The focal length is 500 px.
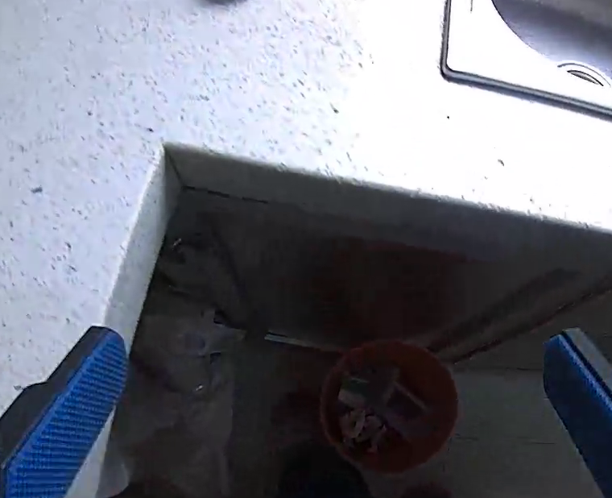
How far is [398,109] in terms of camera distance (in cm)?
27.0

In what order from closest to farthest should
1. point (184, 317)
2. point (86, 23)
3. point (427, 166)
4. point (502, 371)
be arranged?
point (427, 166) → point (86, 23) → point (184, 317) → point (502, 371)

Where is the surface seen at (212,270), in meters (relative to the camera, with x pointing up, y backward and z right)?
(-0.026, -0.574, -0.109)

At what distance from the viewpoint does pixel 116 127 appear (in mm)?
272

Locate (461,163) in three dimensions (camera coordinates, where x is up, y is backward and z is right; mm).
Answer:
(46, -258, 85)

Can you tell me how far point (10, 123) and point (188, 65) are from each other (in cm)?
12.7

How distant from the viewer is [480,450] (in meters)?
0.906

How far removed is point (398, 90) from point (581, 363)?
0.217m

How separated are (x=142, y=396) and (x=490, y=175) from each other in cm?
53.0

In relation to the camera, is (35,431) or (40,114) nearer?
(35,431)

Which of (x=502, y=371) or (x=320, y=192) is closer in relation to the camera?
(x=320, y=192)

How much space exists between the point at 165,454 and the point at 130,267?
1.982 feet

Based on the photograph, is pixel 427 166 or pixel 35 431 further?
pixel 427 166

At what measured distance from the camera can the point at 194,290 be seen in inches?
26.59

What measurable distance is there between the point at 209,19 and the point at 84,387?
0.273 meters

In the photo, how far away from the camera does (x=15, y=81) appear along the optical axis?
0.942 ft

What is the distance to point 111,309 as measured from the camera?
24.3 centimetres

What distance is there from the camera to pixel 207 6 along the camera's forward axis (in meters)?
0.303

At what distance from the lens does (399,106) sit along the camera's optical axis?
0.889 ft

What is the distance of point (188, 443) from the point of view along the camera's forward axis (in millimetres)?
757

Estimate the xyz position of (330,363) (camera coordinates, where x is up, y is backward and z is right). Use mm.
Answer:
(-227, -954, 47)

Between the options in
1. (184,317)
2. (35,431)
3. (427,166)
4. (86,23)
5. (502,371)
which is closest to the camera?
(35,431)

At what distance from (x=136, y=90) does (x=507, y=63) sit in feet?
0.783
